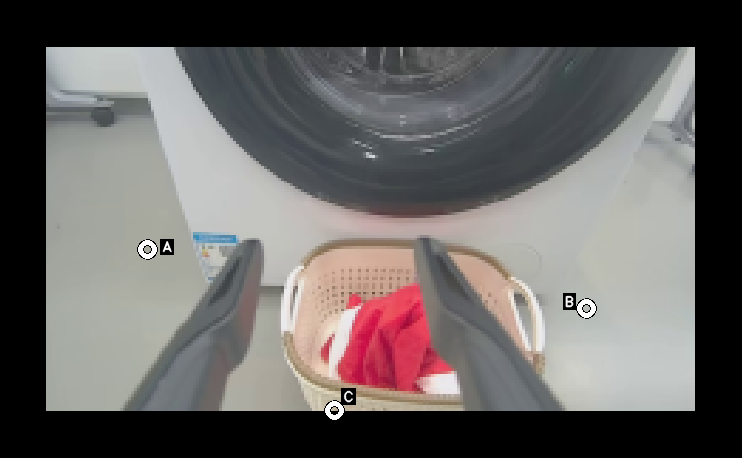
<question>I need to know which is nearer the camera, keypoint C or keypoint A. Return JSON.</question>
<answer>{"estimate": "keypoint C"}</answer>
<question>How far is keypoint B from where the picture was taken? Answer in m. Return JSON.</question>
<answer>{"estimate_m": 0.648}</answer>
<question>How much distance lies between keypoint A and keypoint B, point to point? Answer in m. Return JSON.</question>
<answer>{"estimate_m": 0.717}</answer>
